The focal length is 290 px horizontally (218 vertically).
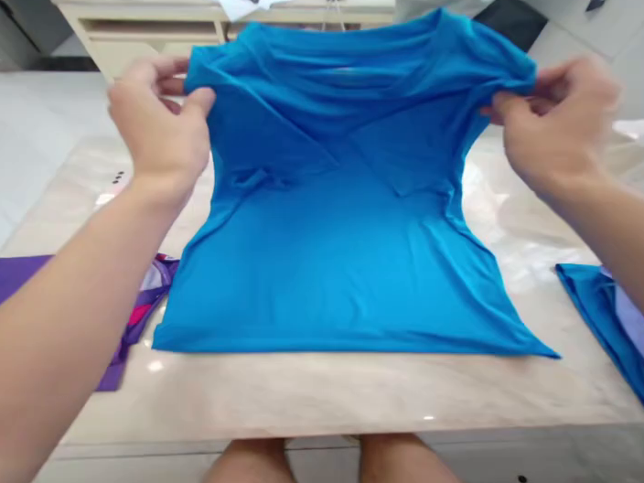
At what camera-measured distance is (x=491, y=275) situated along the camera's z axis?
423mm

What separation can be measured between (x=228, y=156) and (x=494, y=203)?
0.688 meters

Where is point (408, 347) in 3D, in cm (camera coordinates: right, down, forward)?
(10.9, 17.8, 33.8)

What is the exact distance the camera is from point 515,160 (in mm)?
276

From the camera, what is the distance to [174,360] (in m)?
0.313

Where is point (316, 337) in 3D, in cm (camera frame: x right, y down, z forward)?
(-0.7, 16.1, 33.7)

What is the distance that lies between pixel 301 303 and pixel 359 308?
79 millimetres

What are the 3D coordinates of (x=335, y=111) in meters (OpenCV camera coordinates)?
(0.015, -0.194, 0.362)

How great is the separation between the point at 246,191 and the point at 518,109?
34.4 centimetres

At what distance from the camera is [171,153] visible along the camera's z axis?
0.765 ft

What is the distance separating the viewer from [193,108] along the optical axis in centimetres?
27.5

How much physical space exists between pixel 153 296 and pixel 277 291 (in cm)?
16.5

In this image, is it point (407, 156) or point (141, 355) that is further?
point (407, 156)

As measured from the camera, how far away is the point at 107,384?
0.284 m

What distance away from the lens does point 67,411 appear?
0.171m

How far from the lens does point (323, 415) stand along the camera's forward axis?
0.279 m

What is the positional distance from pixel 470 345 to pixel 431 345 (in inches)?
1.98

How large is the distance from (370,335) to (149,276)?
1.054 feet

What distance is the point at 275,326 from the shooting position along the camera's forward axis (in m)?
0.343
